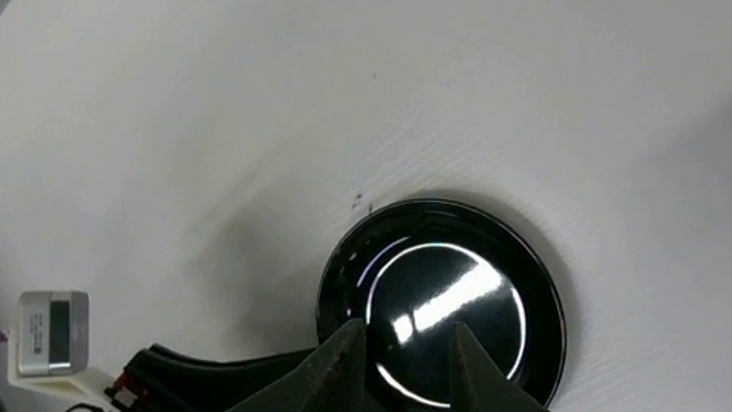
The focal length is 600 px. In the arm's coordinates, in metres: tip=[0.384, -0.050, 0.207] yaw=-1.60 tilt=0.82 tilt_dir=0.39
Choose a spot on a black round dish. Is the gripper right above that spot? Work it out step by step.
Black round dish: pixel (426, 265)
Where the gripper would land: (559, 247)
Gap right in the image ≈ -0.073 m
Gap up in the image ≈ -0.012 m
Image right, in the arm's axes = (cos(yaw), sin(yaw)) = (cos(-1.60), sin(-1.60)) = (-0.029, -1.000)
Image up, in the arm's axes = (-sin(yaw), cos(yaw)) = (1.000, -0.029)
Move = gap right * image right + gap up * image up = -0.073 * (-0.029, -1.000) + (-0.012) * (1.000, -0.029) = (-0.010, 0.073) m
Target = tip + move = (0.384, -0.050) + (-0.010, 0.073) = (0.374, 0.023) m
Distance to move = sqrt((-0.010)^2 + 0.073^2) = 0.074 m
Lined up (within 0.02 m)? 0.074 >= 0.02, so no
